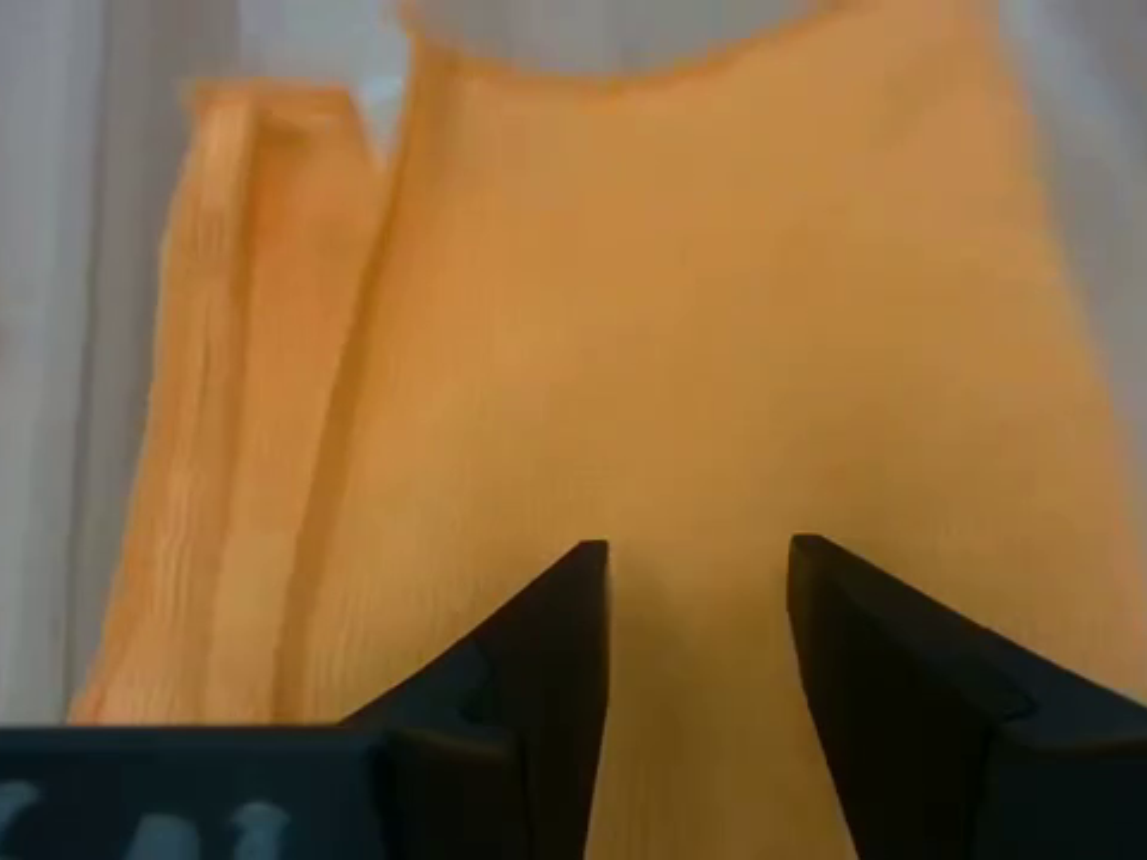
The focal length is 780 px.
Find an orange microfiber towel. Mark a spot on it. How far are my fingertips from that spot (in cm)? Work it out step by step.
Where the fingertips would meet: at (695, 573), depth ≈ 11.0 cm
Orange microfiber towel: at (677, 326), depth ≈ 13.9 cm
Forward = object depth - fingertip depth = 13.9 - 11.0 = 2.9 cm
Right of the fingertips ≈ 0.0 cm
Down from the fingertips ≈ -3.9 cm
Total distance = √(forward² + right² + down²) = √(2.9² + 0.0² + (-3.9)²) = 4.9 cm
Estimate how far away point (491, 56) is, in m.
0.18
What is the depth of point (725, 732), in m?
0.12
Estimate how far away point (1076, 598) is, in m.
0.12
